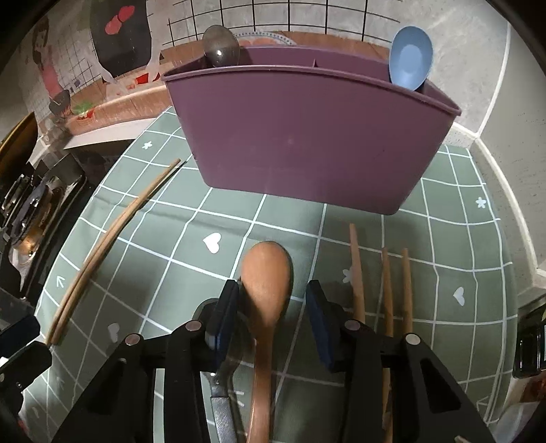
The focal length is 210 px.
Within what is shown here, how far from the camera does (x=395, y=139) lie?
0.098 m

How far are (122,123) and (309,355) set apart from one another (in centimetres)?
46.8

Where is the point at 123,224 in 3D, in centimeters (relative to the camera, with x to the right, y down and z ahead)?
(-13.7, -0.6, 15.8)

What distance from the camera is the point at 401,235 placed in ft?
0.475

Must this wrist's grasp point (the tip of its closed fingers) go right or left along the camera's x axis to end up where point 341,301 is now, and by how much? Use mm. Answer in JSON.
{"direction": "right", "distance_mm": 43}

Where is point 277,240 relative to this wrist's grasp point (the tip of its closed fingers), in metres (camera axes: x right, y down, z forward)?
(0.003, -0.030, 0.017)

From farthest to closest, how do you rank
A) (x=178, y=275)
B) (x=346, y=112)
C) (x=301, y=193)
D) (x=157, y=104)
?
(x=157, y=104) → (x=301, y=193) → (x=178, y=275) → (x=346, y=112)

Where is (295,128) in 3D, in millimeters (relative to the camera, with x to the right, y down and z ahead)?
(14, -60, 111)

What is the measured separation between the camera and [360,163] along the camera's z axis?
0.398 feet

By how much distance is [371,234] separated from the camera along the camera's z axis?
147 mm

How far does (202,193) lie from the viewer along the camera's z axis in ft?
0.579

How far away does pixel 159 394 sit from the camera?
89 millimetres

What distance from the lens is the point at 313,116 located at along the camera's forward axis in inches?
4.00

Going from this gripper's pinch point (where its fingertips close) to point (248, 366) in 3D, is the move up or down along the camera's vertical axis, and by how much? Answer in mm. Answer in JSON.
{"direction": "down", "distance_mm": 42}

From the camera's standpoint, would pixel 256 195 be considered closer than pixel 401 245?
No

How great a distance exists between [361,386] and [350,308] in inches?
3.00

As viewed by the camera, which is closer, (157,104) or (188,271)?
(188,271)

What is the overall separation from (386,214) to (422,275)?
0.194ft

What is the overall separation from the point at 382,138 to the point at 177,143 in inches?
8.78

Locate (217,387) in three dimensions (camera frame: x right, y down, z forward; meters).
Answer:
(-0.032, 0.092, 0.095)

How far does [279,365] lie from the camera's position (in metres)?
0.103

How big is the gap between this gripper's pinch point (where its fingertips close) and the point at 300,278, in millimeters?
18

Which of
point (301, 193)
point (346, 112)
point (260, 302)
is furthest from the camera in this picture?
point (301, 193)

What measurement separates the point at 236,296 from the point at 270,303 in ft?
0.070

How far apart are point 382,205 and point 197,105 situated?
0.151 metres

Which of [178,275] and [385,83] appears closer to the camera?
[385,83]

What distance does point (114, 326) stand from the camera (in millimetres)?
113
